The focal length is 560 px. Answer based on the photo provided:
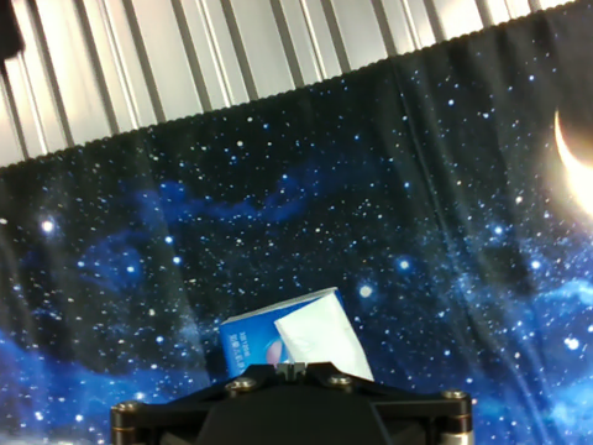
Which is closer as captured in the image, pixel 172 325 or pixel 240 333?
pixel 240 333

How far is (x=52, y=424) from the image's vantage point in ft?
1.500

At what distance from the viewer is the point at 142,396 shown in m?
0.455

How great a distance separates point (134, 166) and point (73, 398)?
19.7 cm

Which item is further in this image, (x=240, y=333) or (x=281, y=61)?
(x=281, y=61)

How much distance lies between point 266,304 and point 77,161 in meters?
0.198

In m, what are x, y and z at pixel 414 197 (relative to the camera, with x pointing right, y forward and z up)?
(0.096, 0.453, 0.021)

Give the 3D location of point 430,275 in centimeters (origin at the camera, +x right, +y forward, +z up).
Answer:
(10.8, 45.1, -4.2)

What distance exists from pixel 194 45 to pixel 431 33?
196mm

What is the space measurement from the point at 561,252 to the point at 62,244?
407 mm

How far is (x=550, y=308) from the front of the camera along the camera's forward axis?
0.445 meters

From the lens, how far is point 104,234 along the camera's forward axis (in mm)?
464

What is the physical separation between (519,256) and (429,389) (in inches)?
5.08

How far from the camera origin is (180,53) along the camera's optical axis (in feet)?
1.538

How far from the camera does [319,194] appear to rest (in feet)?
1.502

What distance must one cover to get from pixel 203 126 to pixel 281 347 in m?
0.193

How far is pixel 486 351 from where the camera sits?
44.5 centimetres

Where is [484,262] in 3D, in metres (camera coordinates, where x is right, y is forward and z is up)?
(0.151, 0.449, -0.032)

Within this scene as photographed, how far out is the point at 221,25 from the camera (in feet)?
1.536

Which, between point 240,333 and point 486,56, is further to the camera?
point 486,56

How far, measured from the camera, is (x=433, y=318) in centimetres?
44.9
